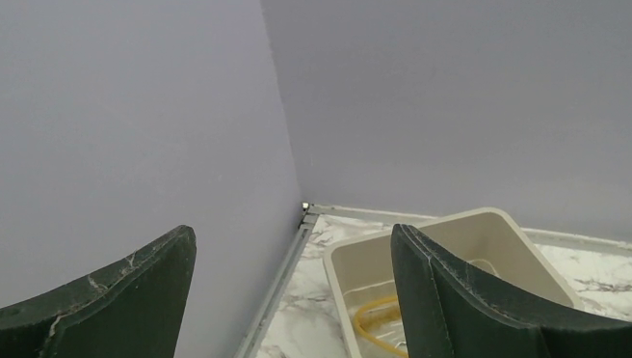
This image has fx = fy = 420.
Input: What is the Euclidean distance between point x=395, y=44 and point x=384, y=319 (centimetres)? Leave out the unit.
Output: 43.9
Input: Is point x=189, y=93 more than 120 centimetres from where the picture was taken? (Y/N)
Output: N
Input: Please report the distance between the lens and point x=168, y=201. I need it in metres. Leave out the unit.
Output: 0.506
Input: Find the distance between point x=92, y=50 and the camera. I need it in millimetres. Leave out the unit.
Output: 384
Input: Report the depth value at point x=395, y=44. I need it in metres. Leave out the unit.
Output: 0.658
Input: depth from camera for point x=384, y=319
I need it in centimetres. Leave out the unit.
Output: 67.1
